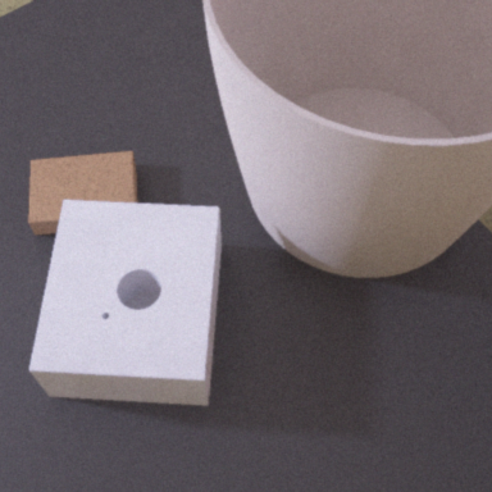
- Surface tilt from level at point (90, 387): 90 degrees
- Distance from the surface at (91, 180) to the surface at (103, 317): 5.4 inches
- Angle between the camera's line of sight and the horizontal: 62 degrees
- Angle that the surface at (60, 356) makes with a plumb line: 90 degrees
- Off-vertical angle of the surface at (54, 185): 90 degrees
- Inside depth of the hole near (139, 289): 1.4 inches
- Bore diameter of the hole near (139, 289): 1.2 inches
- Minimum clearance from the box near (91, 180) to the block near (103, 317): 0.2 inches
